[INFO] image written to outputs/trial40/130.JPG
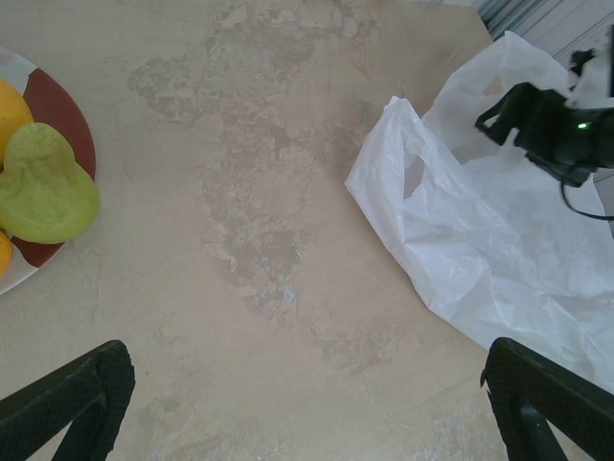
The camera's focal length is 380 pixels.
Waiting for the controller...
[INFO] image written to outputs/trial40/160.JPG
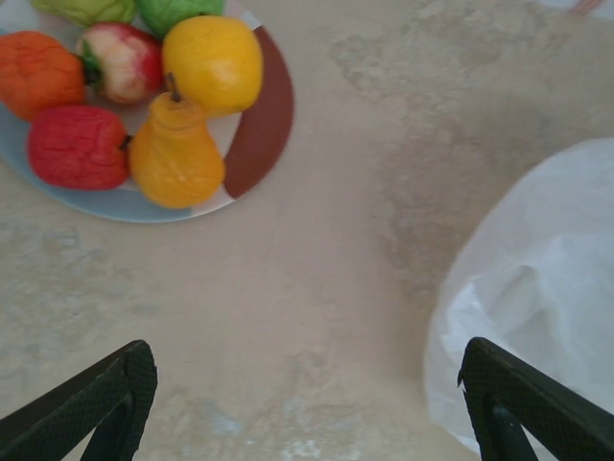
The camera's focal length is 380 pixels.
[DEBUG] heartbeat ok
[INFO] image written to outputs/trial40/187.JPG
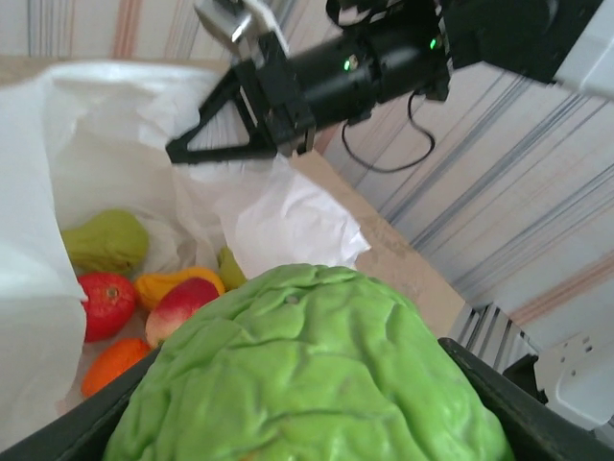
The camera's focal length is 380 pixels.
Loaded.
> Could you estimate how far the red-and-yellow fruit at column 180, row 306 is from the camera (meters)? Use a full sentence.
In camera coordinates, the red-and-yellow fruit at column 180, row 306 has a depth of 0.300 m.
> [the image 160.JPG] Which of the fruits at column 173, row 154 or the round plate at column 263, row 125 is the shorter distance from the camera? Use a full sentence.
Comparing the fruits at column 173, row 154 with the round plate at column 263, row 125, the nearer to the camera is the fruits.
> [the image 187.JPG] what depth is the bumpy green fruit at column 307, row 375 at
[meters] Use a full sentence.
The range from the camera to the bumpy green fruit at column 307, row 375 is 0.062 m.
